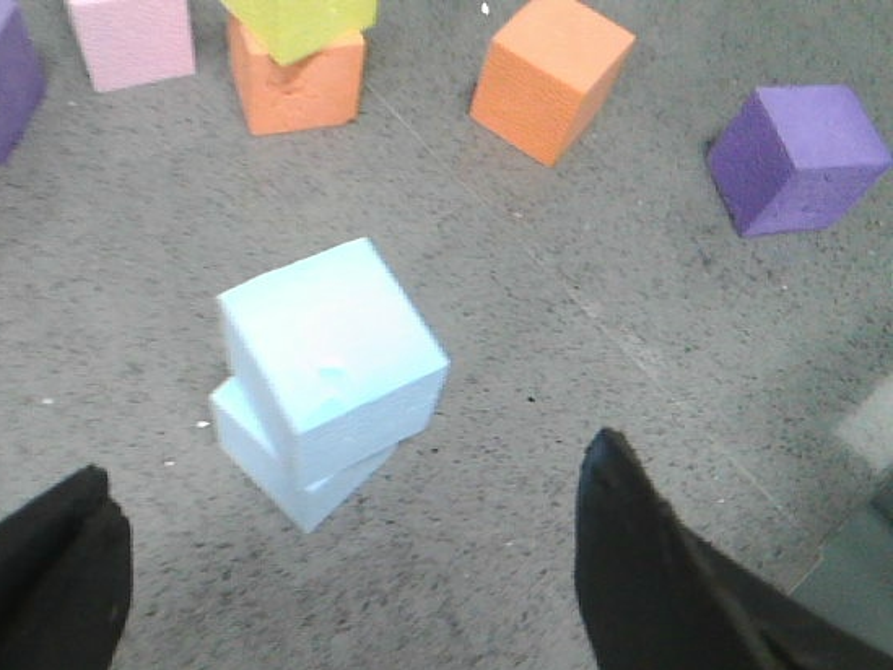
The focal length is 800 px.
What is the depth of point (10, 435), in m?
0.367
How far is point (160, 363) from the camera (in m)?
0.392
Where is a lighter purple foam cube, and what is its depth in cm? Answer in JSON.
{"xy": [801, 155], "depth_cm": 42.0}
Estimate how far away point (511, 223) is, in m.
0.457
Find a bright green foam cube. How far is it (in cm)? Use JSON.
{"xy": [295, 28], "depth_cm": 39.8}
